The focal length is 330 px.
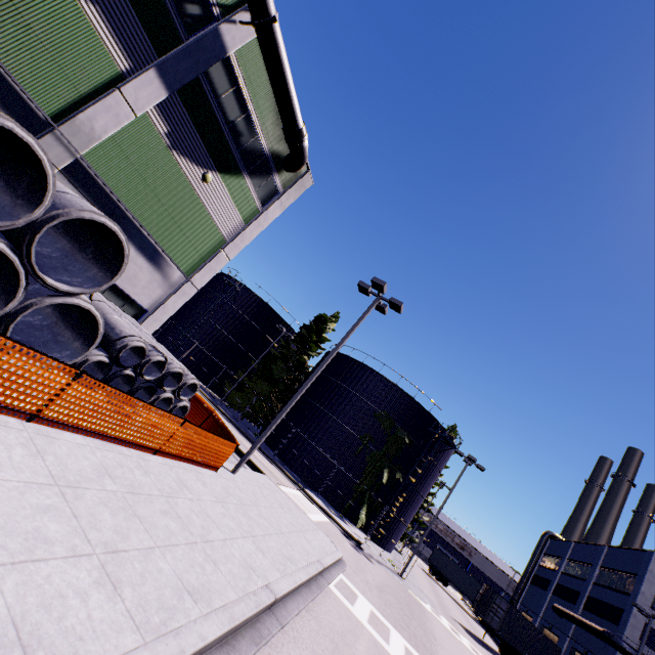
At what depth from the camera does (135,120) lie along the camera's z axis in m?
12.4

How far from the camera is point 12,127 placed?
18.6 ft

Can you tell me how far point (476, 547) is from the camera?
70.3m

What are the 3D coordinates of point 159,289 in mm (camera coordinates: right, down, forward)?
(-8522, -1943, 16578)

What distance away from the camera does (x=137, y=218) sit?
46.4 feet

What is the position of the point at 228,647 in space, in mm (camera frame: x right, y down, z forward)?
(-1445, 4681, 4793)

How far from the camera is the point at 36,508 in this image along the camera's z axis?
4.06 metres

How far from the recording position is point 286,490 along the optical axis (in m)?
19.7

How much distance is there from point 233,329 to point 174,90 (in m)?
29.3

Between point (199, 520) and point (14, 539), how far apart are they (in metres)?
4.11

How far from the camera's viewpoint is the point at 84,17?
10.1m

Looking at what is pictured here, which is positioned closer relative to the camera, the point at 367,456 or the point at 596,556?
the point at 367,456

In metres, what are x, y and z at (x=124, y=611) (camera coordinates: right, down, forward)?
(-2.31, 3.24, 3.73)

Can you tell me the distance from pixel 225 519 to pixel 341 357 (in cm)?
2781

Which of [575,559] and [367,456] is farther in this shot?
[575,559]

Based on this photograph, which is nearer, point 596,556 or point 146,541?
point 146,541

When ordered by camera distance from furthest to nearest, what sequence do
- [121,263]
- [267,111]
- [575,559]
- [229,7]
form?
1. [575,559]
2. [267,111]
3. [229,7]
4. [121,263]

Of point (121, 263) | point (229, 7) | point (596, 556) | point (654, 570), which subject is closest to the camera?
point (121, 263)

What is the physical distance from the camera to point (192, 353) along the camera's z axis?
1518 inches

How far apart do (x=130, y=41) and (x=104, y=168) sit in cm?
429

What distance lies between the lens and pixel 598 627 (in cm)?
2792

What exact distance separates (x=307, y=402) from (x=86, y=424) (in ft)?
92.0

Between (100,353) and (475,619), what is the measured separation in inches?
2101
